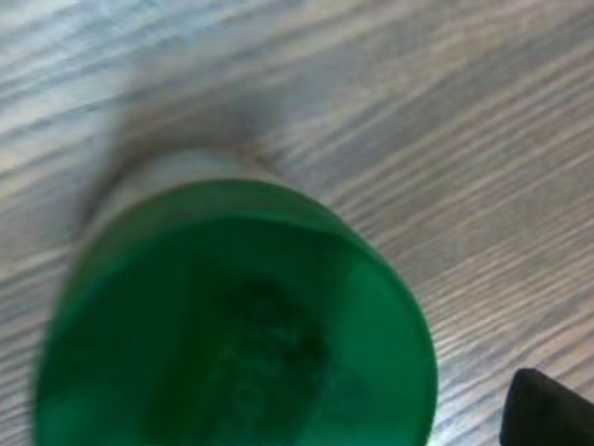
- With the spot at pixel (x=291, y=233) as zero, what's the depth of the spot at pixel (x=78, y=62)? [centimetres] Round it. Format: JSON
- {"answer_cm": 6}
- please estimate depth for the spot at pixel (x=30, y=33)
[centimetres] Round it. Format: JSON
- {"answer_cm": 14}
- Would you say the spot at pixel (x=169, y=374) lies more than 3.6 centimetres from where the camera is? Format: JSON
- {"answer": true}
- Estimate the distance between the camera and the spot at pixel (x=210, y=434). [centimetres] Round it. Format: JSON
- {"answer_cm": 9}
- What is the depth value of the spot at pixel (x=374, y=421)? [centimetres] Round it. Format: JSON
- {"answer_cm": 9}
- camera to the spot at pixel (x=257, y=408) distance pls
[centimetres] Round it. Format: JSON
- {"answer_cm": 9}
